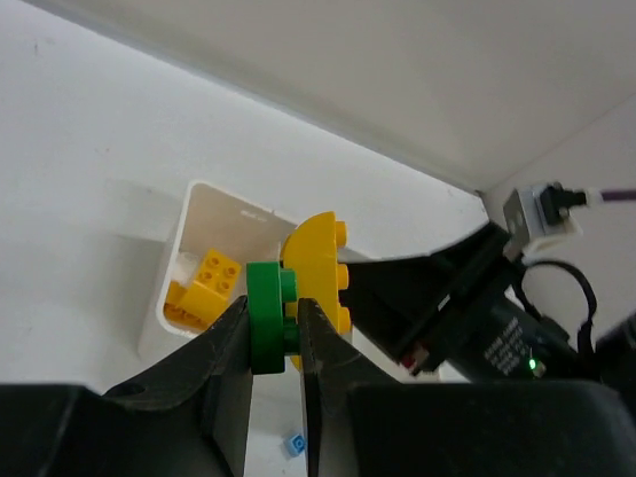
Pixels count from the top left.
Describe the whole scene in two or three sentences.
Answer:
Black gripper fingers hold a green toy brick in front of a yellow piece with a rounded edge. Behind them, a white box with yellow bricks inside sits on a pale surface, and a small blue piece lies nearby. A black robotic device with a cable reaches in from the right.
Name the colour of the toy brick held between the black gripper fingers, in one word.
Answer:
Green
The green lego at (266, 312) — depth? Reply in plain English.
Answer:
I'd say 128 millimetres.
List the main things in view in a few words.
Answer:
Toy bricks, white box, black gripper fingers, black robotic device, cable
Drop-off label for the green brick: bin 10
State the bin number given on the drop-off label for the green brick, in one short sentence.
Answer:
The green brick should go to bin 10.
